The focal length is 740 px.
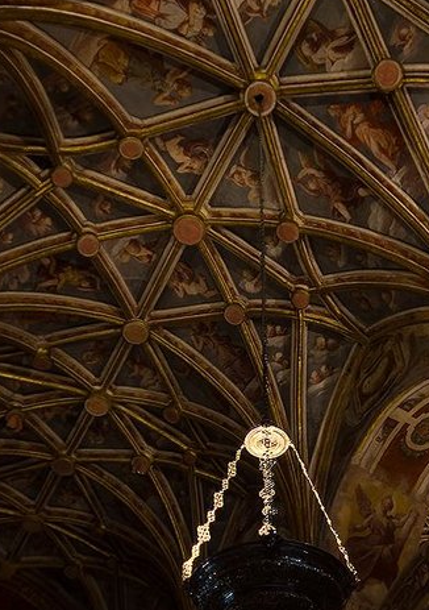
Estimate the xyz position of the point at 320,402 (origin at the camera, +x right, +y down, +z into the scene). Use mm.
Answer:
(1575, 1458, 10913)

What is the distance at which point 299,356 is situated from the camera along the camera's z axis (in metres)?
10.9

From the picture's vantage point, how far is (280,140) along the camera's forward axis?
9.70 meters

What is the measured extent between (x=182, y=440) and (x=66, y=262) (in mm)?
3538

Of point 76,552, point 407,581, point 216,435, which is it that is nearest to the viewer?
point 407,581

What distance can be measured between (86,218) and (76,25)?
98.4 inches

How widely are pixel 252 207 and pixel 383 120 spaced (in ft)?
6.43

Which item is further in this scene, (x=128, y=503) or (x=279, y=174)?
(x=128, y=503)

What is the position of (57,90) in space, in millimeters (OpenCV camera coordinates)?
(-1776, -2345, 9307)

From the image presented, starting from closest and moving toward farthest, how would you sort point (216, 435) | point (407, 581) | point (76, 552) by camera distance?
1. point (407, 581)
2. point (216, 435)
3. point (76, 552)

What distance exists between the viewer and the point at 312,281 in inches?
412

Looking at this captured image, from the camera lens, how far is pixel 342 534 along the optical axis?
31.8ft

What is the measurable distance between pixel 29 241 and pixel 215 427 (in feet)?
13.0

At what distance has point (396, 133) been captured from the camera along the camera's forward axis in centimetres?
940

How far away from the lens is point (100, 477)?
516 inches

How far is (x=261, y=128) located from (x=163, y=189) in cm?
147

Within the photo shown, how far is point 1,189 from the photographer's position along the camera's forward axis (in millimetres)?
10013

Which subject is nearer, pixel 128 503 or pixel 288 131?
pixel 288 131

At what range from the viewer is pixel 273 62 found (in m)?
9.06

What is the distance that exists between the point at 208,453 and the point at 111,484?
6.81ft

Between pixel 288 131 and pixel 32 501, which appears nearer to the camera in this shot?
pixel 288 131

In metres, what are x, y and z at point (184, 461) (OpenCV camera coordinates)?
(-0.51, 2.70, 12.53)

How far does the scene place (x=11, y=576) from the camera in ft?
47.8
